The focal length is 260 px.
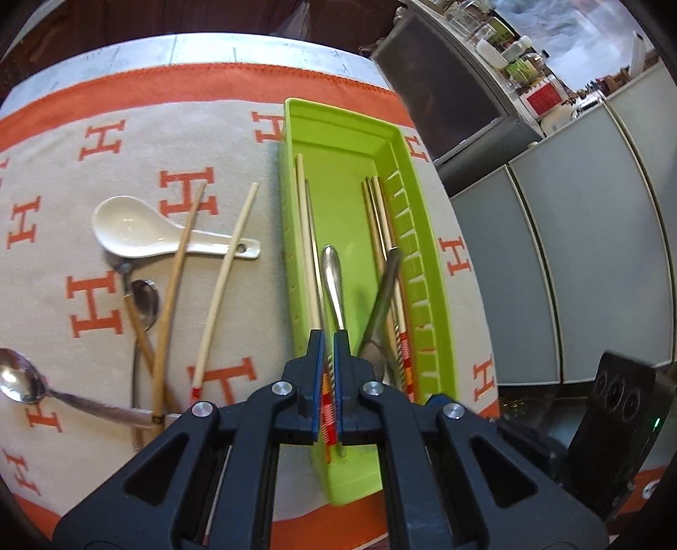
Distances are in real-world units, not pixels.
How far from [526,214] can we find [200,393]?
0.654 m

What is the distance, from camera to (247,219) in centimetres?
18.4

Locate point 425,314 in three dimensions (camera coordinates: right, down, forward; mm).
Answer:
(73, 37, 192)

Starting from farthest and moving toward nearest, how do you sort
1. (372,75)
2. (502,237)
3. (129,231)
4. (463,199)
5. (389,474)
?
(463,199) → (502,237) → (372,75) → (129,231) → (389,474)

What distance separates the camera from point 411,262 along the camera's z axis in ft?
0.683

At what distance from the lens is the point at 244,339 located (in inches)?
6.33

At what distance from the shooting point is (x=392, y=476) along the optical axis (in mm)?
45

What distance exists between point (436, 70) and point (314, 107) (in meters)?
0.666

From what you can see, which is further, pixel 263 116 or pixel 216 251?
pixel 263 116

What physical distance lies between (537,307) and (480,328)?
364 mm

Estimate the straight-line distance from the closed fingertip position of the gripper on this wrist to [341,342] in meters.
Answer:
0.024

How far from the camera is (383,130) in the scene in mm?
220

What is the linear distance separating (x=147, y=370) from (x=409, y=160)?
258 millimetres

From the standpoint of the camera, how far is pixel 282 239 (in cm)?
18.8

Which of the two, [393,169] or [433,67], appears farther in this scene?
[433,67]

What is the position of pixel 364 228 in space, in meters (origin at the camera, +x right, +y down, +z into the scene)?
(0.029, -0.033, 0.224)

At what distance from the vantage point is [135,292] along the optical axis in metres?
0.134

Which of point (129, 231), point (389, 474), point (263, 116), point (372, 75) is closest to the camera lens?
point (389, 474)

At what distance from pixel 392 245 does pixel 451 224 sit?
0.113 meters

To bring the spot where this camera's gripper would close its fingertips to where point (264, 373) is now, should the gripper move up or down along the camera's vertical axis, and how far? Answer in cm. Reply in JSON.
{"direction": "down", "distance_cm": 3.6}

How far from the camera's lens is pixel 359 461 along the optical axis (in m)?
0.163

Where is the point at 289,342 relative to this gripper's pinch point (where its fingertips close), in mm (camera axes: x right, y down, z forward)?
(-29, 18, 43)

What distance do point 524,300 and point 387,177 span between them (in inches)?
19.98

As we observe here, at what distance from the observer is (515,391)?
525mm

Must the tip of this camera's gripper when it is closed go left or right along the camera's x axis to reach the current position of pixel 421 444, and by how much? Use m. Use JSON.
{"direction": "right", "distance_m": 0.023}

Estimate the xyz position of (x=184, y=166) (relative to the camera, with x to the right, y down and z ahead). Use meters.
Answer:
(-0.116, -0.079, 0.171)

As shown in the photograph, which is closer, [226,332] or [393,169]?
[226,332]
